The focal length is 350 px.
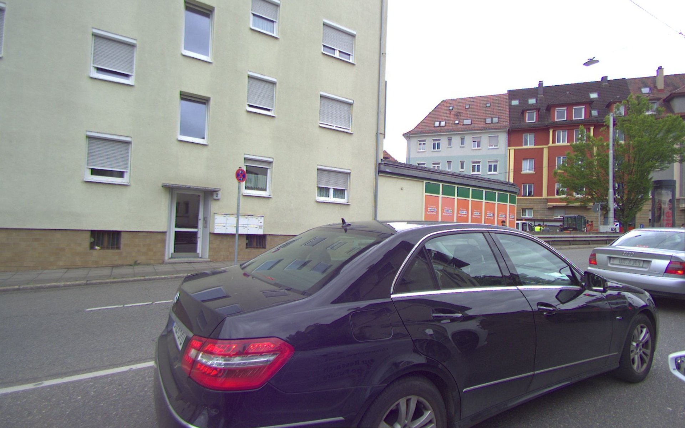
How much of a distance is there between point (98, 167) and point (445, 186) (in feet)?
48.5

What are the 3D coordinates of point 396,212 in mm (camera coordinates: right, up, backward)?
(2417, 205, -16498)

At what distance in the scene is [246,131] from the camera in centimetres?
1257

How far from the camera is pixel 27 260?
9.40 m

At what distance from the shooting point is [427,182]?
57.4ft

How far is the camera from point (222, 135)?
1209 centimetres

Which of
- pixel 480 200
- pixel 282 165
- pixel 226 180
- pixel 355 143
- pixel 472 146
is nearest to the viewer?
pixel 226 180

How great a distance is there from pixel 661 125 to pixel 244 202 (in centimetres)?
2761

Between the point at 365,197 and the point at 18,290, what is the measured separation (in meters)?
11.4

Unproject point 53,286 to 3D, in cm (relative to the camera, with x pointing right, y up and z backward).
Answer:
(-640, -147, -771)

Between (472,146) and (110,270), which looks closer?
(110,270)

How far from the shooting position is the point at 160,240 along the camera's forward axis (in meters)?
11.1

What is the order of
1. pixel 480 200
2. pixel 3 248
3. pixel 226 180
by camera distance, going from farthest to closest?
1. pixel 480 200
2. pixel 226 180
3. pixel 3 248

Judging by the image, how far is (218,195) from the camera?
12044mm

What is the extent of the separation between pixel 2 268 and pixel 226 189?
607cm

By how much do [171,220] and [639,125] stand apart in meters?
28.6

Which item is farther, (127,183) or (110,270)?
(127,183)

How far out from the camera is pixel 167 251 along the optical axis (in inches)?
454

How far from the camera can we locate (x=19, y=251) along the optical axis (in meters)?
9.32

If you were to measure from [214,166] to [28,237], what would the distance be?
206 inches

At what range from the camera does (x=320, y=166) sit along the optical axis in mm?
14267

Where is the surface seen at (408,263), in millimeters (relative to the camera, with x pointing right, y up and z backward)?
(651, -458, -3601)

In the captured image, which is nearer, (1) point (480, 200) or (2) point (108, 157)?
(2) point (108, 157)
